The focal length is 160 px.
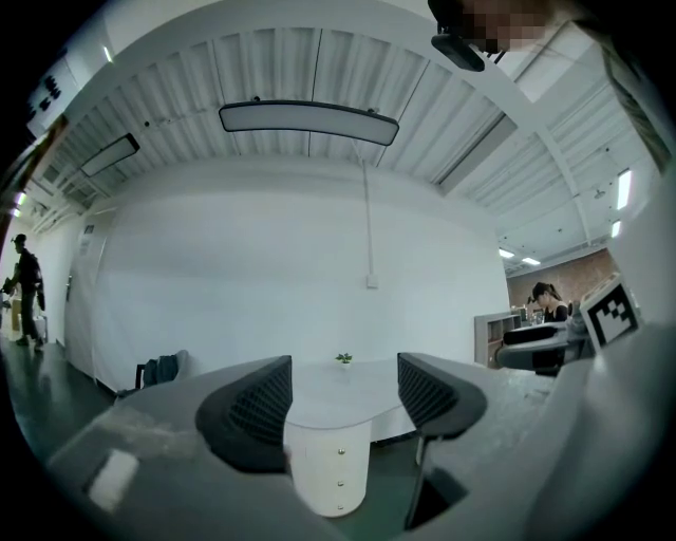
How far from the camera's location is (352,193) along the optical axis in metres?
1.31

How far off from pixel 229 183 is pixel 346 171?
1086 millimetres

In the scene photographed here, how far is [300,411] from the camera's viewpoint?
1.469ft

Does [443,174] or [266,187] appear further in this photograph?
[443,174]

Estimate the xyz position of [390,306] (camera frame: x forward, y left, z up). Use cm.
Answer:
(113.8, -36.8, -24.1)

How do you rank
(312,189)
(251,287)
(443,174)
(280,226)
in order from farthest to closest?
(443,174) > (312,189) > (280,226) > (251,287)

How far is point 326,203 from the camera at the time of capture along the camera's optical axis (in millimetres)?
1242

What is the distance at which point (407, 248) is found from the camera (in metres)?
1.28

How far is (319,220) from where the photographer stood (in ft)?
3.92

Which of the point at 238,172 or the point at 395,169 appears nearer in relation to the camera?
the point at 238,172

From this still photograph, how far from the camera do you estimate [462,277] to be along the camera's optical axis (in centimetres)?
134.1

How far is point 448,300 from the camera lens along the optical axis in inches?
49.16

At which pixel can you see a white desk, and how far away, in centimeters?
(349, 389), 77.2 centimeters

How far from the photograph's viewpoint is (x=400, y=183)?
1464 mm

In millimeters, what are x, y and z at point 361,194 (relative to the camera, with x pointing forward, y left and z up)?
(1327, -189, 711)

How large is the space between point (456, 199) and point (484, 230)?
55.4 centimetres

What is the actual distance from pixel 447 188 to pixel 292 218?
169.4 cm

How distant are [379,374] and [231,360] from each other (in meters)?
1.01
